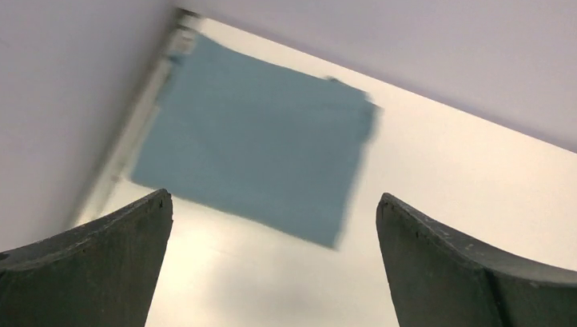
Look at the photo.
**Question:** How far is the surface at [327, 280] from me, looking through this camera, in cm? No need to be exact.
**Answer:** Roughly 44cm.

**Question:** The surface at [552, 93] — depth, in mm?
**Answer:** Roughly 462mm.

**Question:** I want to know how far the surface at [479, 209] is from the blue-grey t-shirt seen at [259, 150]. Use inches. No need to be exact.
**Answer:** Roughly 13in.

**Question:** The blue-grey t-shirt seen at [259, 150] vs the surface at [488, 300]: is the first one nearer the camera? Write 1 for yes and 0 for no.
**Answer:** 0

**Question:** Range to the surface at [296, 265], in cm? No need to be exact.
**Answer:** Roughly 44cm.

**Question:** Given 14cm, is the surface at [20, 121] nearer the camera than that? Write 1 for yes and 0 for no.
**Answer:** 0

